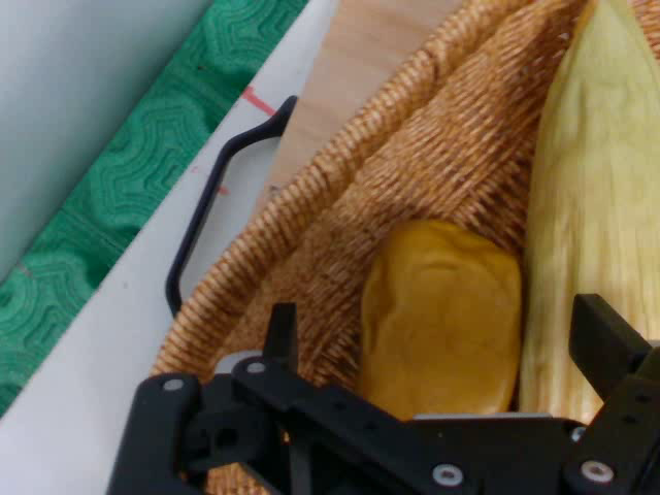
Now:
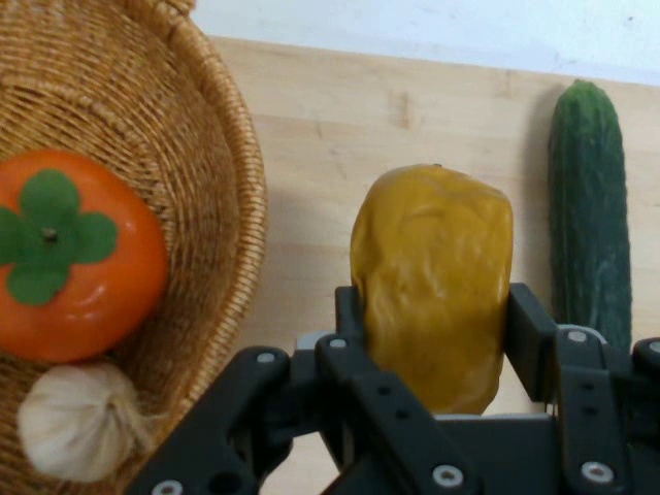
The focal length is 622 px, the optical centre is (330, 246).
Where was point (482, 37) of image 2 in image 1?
out of view
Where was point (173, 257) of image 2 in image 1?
out of view
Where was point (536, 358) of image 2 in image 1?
on the gripper
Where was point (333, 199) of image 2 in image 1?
out of view
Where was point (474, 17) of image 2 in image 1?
out of view
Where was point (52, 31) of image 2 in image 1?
out of view
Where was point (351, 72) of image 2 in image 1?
out of view
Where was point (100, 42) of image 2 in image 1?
out of view
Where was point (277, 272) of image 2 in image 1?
out of view
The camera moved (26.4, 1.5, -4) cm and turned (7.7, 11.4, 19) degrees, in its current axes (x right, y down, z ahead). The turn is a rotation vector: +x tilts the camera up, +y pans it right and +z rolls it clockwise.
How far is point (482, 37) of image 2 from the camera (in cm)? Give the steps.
In image 1: out of view, so can't triangulate
Estimated depth ≈ 41.0 cm
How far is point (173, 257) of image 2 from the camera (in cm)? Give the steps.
In image 1: out of view, so can't triangulate
Estimated depth ≈ 31.7 cm
